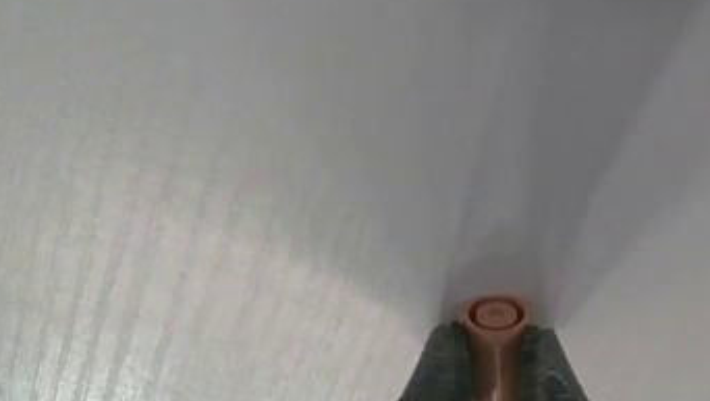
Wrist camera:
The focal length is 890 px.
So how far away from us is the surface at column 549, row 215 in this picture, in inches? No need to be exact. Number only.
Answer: 5
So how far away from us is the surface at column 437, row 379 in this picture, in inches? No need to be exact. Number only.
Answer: 5
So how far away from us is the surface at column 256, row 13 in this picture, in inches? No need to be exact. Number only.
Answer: 5
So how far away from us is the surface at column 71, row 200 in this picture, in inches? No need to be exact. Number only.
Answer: 5
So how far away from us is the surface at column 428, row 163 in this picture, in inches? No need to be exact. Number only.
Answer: 5
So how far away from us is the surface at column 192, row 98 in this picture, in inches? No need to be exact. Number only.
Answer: 5
